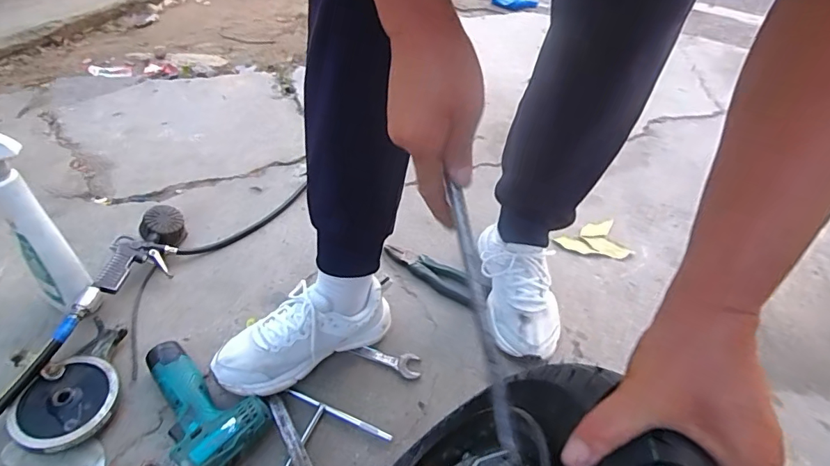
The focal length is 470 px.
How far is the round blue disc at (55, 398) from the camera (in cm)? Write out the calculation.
Opposite edges: (13, 441), (115, 369)
True size: about 15.6 cm
Size in the image = sqrt((115 - 13)^2 + (441 - 369)^2) = 125 px
Depth = focal length * true size / size in the image = 470 * 15.6 / 125 = 58.7 cm
